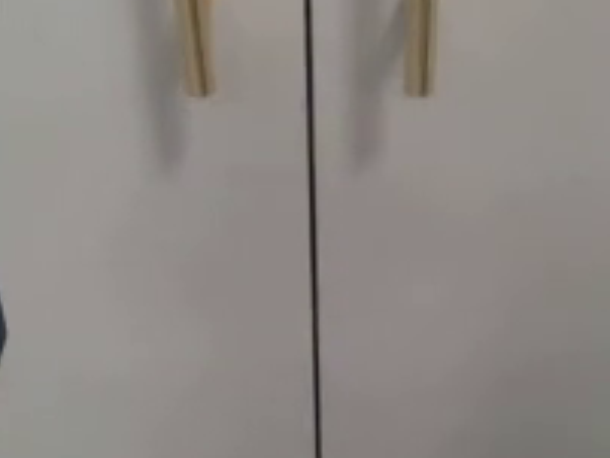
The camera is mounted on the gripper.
Report the depth value at the point at (432, 31).
A: 0.359 metres
B: 0.184 metres
Answer:
A
In the actual world, the point at (471, 104) is how far from the point at (411, 144)?
A: 0.019 metres
B: 0.029 metres
C: 0.012 metres
Answer:
B
Which is more close to camera, the cabinet doors at pixel (605, 235) or the point at (569, 420)?
A: the point at (569, 420)
B: the cabinet doors at pixel (605, 235)
Answer:
B
Less than 0.3 metres between the lens and the point at (213, 104)?
A: Yes
B: No
Answer:
B
Depth check: is the point at (496, 71) in front of the point at (177, 356) from the camera's point of view?
A: No
B: Yes
Answer:
B
Along the viewing direction, how far away is the point at (411, 144)?
A: 0.240 metres
B: 0.416 metres
Answer:
B
Checking: how far is the point at (471, 104) from my camera right now?
A: 0.404 metres
B: 0.189 metres
Answer:
A
